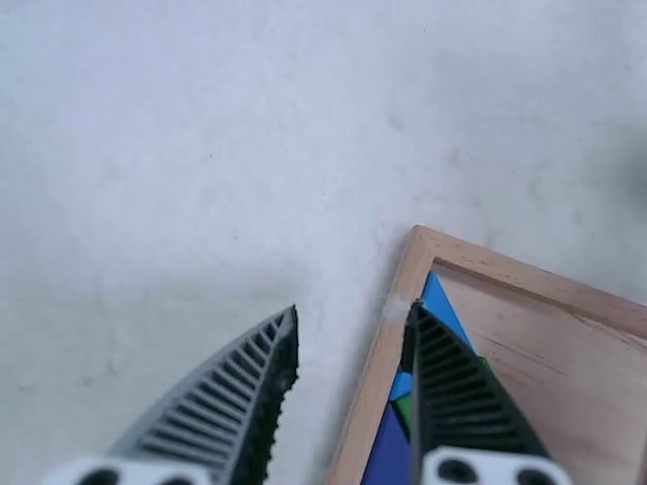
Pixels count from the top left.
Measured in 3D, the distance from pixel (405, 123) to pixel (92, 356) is 0.132 m.
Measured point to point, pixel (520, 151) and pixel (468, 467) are 0.122 m apart.
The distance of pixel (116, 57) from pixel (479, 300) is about 0.152 m.
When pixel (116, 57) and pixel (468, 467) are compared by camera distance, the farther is pixel (116, 57).
